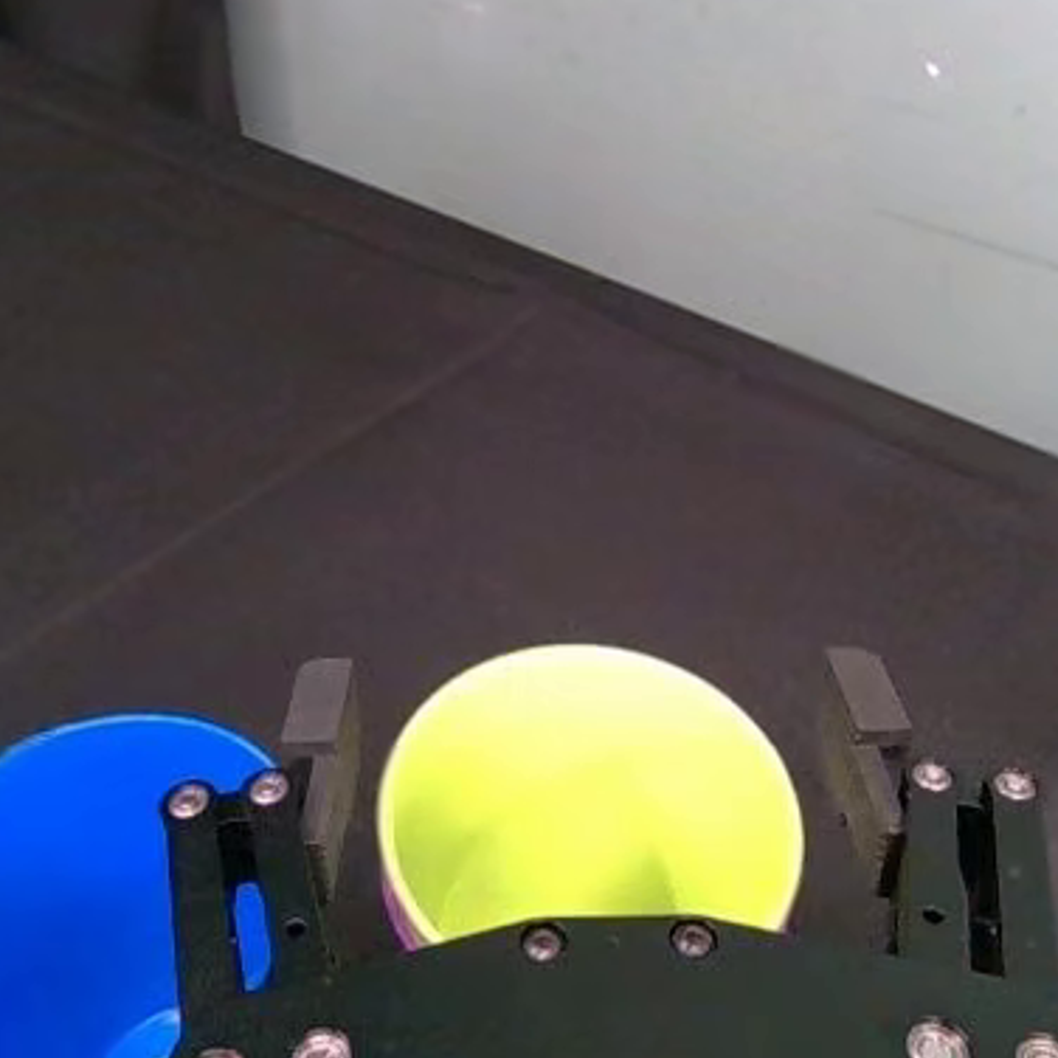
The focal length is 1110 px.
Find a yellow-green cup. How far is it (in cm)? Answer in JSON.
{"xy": [589, 794], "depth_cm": 20.2}
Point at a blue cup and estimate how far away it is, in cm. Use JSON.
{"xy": [37, 896], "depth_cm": 19.3}
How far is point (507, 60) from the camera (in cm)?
81.9
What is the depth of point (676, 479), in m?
0.382
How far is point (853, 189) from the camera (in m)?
0.682
